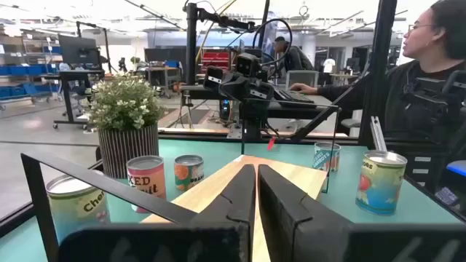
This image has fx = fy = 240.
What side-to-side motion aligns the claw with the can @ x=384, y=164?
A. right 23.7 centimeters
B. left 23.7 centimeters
A
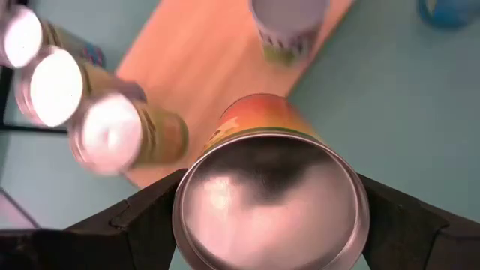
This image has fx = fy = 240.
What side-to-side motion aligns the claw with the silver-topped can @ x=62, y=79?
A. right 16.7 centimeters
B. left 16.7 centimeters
B
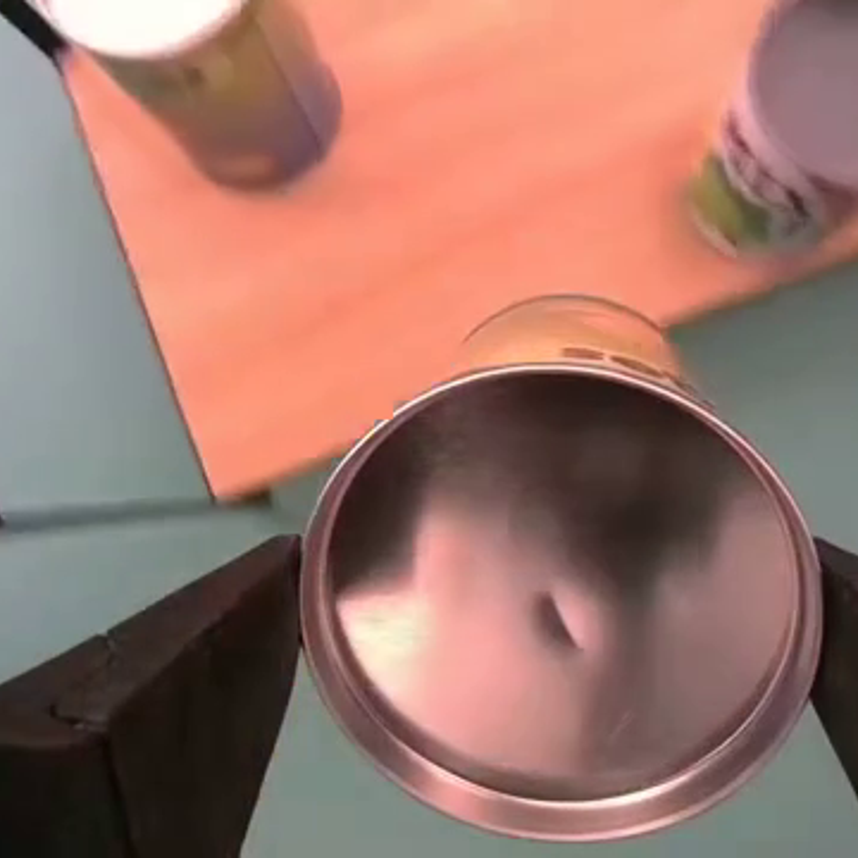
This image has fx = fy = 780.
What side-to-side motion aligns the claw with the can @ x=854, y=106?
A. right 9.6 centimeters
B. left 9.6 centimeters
A
